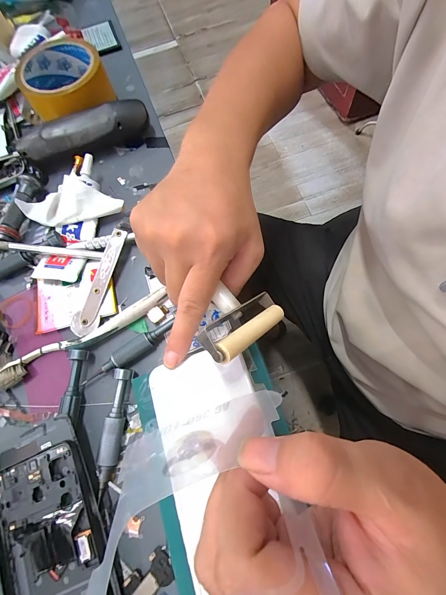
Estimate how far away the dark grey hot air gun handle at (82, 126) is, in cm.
32.3
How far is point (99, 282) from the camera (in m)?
0.27
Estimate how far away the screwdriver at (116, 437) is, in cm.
23.1
